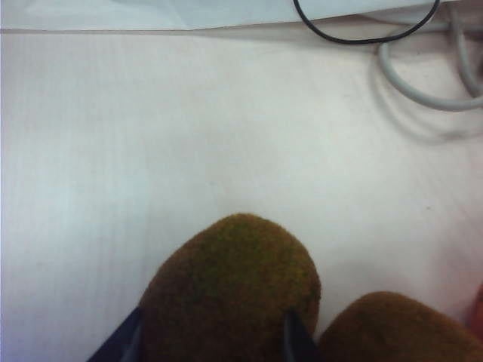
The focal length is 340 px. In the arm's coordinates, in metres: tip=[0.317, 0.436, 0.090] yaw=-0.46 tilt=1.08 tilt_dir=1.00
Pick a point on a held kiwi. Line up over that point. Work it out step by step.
Held kiwi: pixel (234, 286)
Going straight down, the gripper lands at: (213, 313)
Error right in the picture ≈ 0.005 m
Error up in the picture ≈ 0.006 m
Picture right, in the arm's axes = (cos(yaw), sin(yaw)) = (cos(-0.46), sin(-0.46)) = (0.896, -0.444)
Picture up, in the arm's axes = (-sin(yaw), cos(yaw)) = (0.444, 0.896)
Move = error right × picture right + error up × picture up = 0.005 × (0.896, -0.444) + 0.006 × (0.444, 0.896) = (0.007, 0.003) m
Goal = tip + move = (0.317, 0.436) + (0.007, 0.003) = (0.324, 0.439) m
Length of the move = √(0.007² + 0.003²) = 0.008 m
Lined up to begin with (within 0.02 m)? 0.008 < 0.02, so yes
